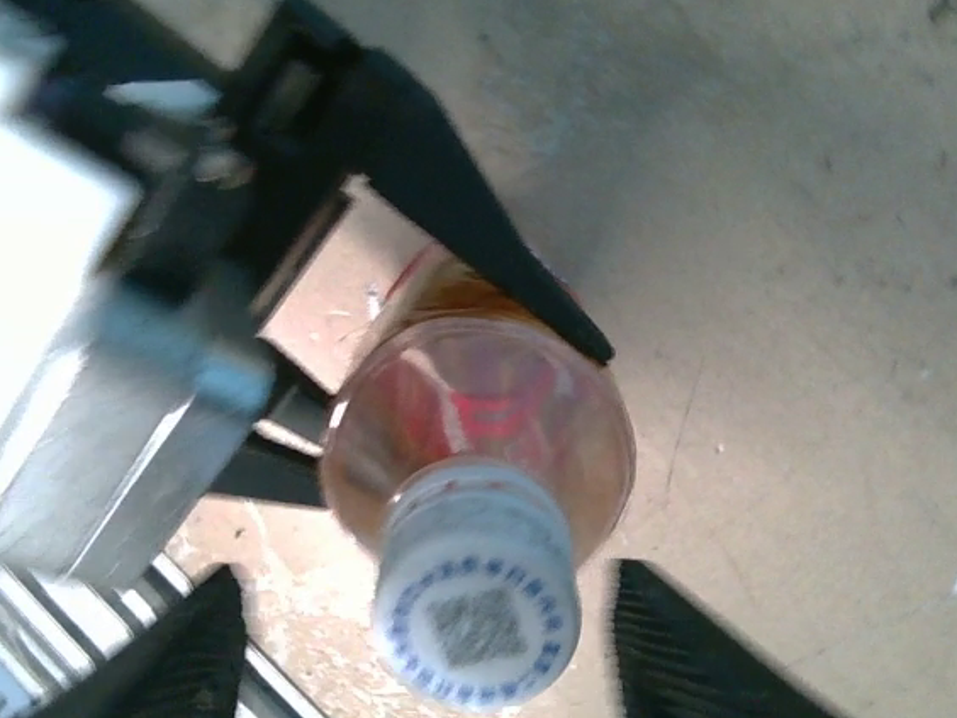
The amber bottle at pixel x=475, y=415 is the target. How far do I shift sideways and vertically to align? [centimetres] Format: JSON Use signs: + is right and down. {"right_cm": 0.8, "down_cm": -1.0}
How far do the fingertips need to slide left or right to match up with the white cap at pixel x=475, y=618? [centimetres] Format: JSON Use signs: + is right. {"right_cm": 0.6}
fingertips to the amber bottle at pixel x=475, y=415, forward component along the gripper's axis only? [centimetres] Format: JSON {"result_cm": 3.3}
